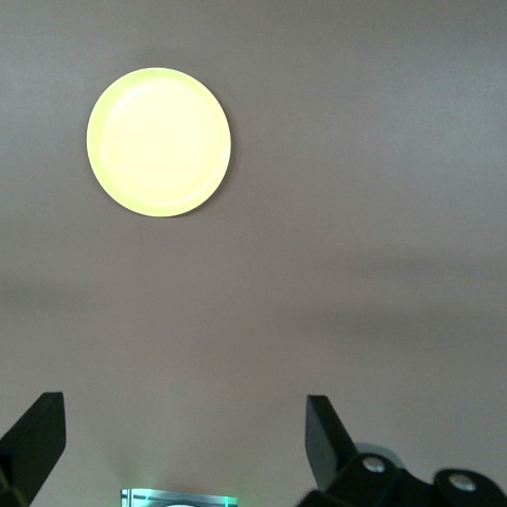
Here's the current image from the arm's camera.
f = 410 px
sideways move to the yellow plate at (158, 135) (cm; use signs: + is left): 6.2
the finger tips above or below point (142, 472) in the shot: above
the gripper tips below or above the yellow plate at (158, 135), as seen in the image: below
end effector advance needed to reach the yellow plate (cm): 39.6
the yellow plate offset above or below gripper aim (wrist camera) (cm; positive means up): 17.4
